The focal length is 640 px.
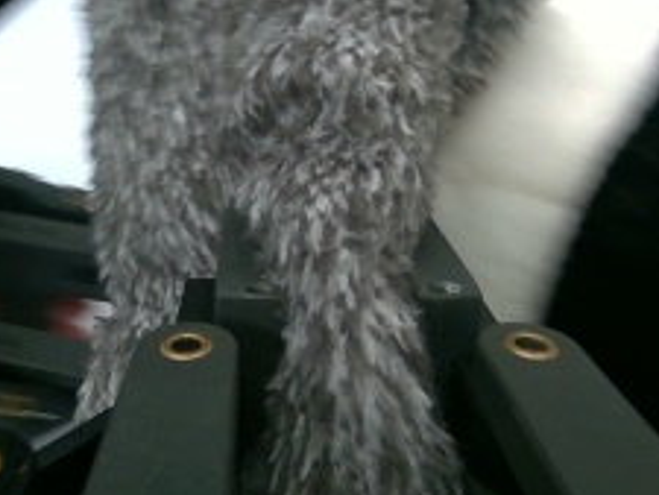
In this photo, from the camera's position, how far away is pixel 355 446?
0.073 meters

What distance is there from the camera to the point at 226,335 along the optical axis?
0.075 m

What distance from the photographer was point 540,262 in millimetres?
221

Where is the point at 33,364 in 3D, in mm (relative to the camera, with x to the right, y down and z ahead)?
(-65, 26, 136)

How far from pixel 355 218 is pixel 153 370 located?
0.031 m

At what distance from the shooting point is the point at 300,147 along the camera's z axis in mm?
87

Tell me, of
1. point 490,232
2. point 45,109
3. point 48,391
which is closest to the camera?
point 48,391

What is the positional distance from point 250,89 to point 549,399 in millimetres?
56

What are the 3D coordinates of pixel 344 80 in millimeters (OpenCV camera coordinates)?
(2, -23, 85)

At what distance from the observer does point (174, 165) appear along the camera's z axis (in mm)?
98

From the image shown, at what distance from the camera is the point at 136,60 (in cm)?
10.6

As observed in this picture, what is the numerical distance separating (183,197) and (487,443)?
0.055 m

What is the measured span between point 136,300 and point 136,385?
0.037m

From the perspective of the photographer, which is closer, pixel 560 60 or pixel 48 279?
pixel 48 279

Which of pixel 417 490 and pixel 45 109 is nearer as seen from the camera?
pixel 417 490

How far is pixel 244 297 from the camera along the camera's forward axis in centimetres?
7.8

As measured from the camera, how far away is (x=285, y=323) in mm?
80

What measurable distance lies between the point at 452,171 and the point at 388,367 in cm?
18.4

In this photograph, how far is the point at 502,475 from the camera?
0.070 meters

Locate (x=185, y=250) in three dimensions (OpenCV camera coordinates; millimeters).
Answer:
(-22, 0, 97)

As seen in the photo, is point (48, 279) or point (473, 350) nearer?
point (473, 350)

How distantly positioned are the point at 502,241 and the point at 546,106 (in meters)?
0.063

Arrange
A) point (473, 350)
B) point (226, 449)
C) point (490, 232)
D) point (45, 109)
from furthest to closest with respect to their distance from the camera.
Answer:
1. point (45, 109)
2. point (490, 232)
3. point (473, 350)
4. point (226, 449)
